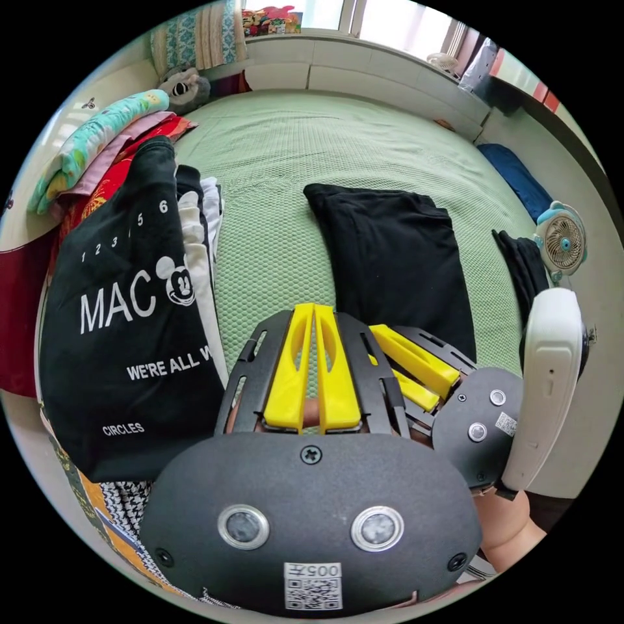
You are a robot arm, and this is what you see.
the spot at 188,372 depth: 14 centimetres.
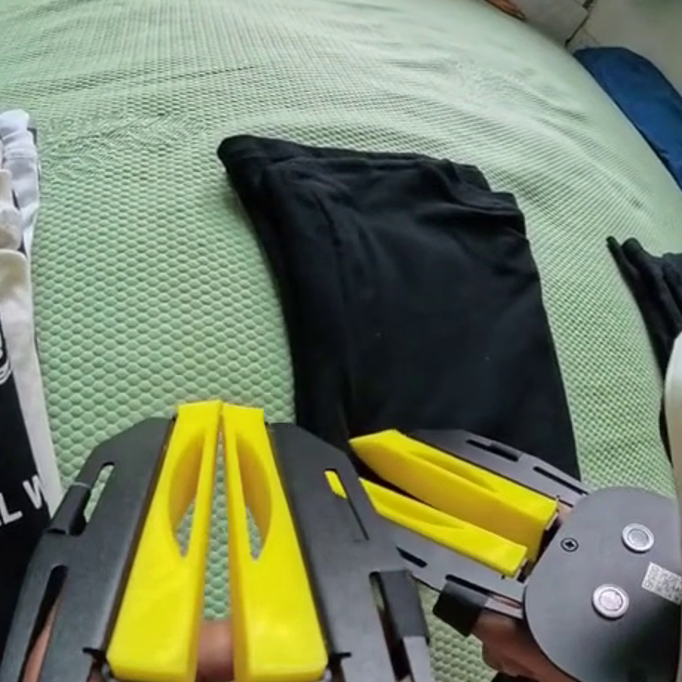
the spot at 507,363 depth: 32 centimetres.
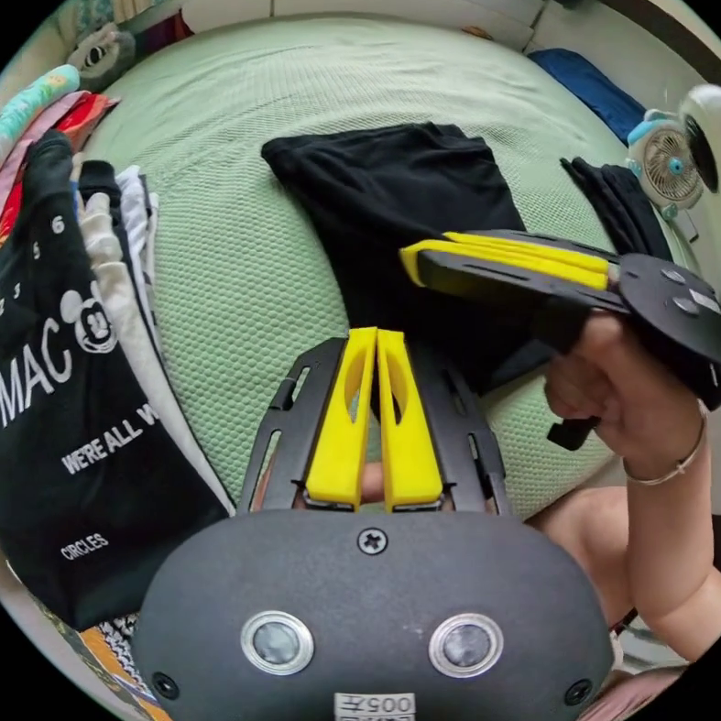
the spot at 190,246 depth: 22 centimetres.
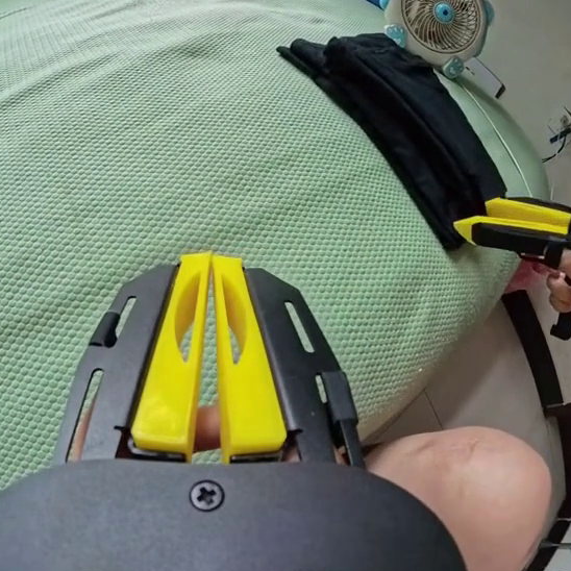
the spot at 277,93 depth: 37 centimetres.
